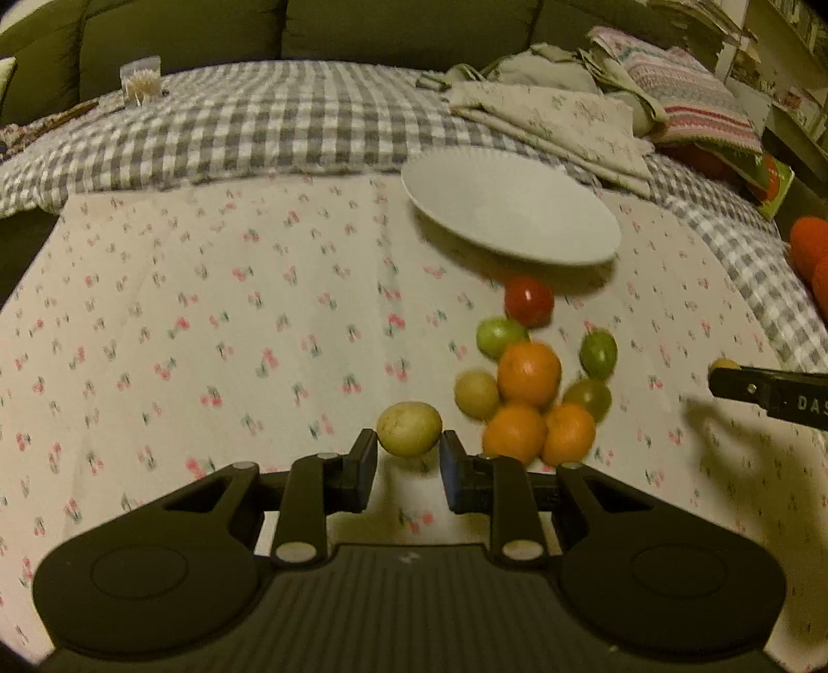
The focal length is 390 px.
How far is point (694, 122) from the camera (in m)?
0.45
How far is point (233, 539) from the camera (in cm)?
6.0
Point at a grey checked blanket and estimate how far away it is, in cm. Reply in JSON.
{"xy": [233, 125], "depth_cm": 34.3}
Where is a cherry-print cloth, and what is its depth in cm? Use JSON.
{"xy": [207, 337], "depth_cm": 23.1}
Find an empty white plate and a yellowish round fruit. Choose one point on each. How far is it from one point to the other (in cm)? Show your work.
Empty white plate: at (510, 207), depth: about 37.2 cm
Yellowish round fruit: at (409, 428), depth: about 14.4 cm
Difference in the image plane: about 20.5 cm
Depth difference = 37.2 - 14.4 = 22.8 cm
Straight-line distance = sqrt(difference in the image plane^2 + depth difference^2) = sqrt(20.5^2 + 22.8^2) = 30.7 cm
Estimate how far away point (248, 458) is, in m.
0.18
